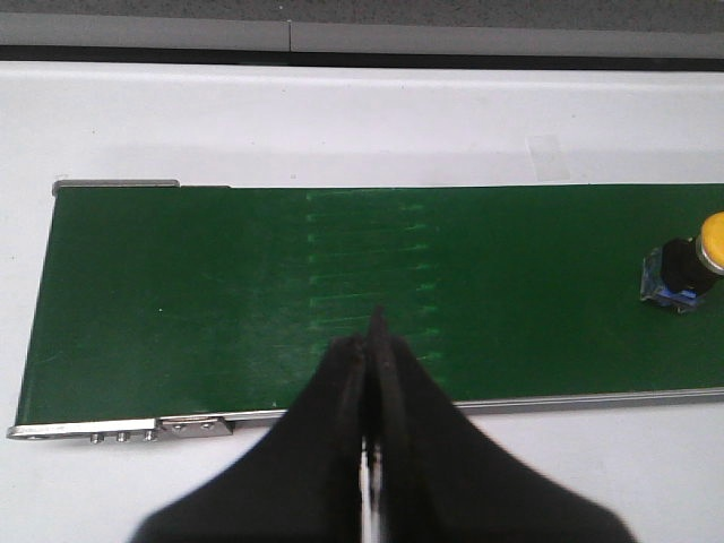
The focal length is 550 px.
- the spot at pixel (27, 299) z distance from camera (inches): 15.6
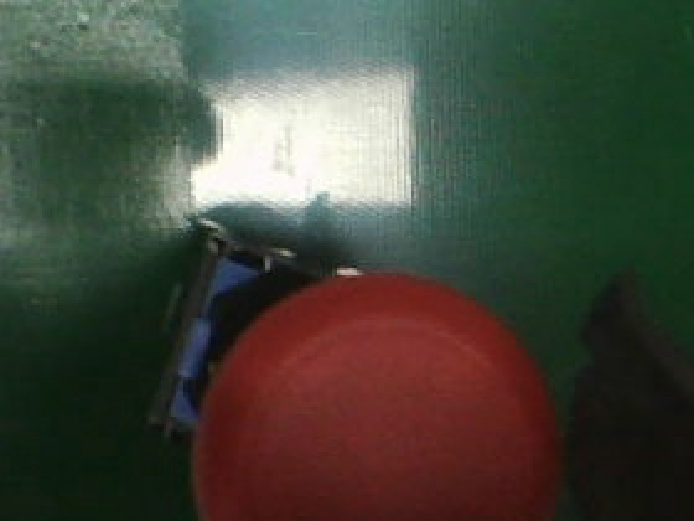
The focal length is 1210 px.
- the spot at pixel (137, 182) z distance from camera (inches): 7.7
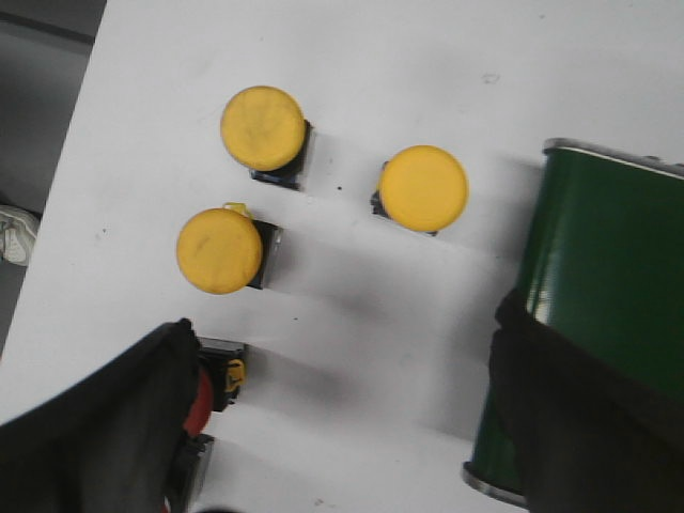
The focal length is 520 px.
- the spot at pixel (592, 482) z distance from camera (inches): 3.2
